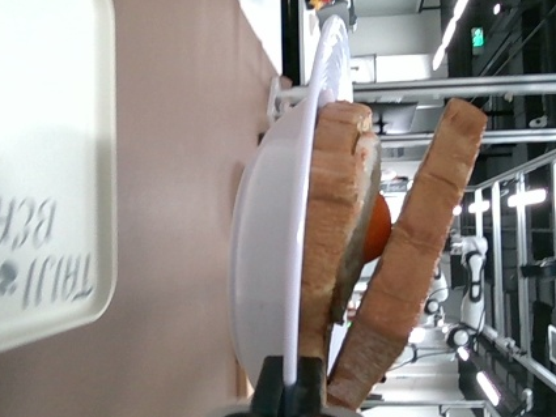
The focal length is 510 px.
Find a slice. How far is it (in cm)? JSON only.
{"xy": [395, 294], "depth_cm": 16.5}
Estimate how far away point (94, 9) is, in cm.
39.5
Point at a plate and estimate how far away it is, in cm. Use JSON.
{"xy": [268, 222], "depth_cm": 15.4}
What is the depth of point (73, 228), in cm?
36.2
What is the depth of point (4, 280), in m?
0.291
